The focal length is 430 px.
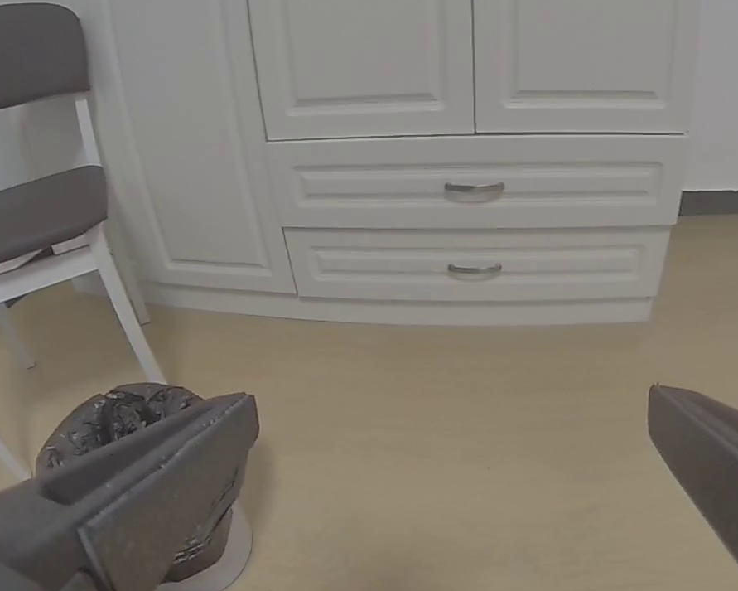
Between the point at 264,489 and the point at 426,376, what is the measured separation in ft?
1.197

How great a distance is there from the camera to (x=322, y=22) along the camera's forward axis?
639 mm

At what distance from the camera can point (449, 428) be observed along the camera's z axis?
30.04 inches

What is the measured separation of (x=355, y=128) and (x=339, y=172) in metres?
0.092

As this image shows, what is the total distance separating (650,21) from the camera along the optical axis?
1.648 ft

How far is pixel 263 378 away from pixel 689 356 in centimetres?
88.9

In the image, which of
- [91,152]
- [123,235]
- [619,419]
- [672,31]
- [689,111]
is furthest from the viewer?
[123,235]

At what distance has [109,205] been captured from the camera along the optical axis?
95.2cm

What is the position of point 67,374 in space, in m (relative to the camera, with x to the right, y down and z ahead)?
(-0.724, 0.220, 0.966)

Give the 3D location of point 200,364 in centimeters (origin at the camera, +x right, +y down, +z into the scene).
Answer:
(-37.8, 16.3, 97.7)

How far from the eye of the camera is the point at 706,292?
0.894 metres

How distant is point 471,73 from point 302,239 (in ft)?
1.588

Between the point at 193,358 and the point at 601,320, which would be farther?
the point at 193,358

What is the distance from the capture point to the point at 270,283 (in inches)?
39.74

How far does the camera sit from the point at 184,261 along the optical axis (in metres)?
1.041

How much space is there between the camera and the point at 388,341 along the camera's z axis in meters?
0.972

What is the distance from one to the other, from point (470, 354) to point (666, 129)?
1.928 ft

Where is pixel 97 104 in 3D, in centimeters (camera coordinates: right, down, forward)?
(-63.2, -38.8, 83.8)

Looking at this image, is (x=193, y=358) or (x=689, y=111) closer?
(x=689, y=111)

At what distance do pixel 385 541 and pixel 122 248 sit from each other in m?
0.849

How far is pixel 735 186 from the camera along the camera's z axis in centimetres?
109.5

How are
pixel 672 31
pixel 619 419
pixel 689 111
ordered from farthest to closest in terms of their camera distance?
pixel 619 419, pixel 689 111, pixel 672 31

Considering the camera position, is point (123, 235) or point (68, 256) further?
point (123, 235)
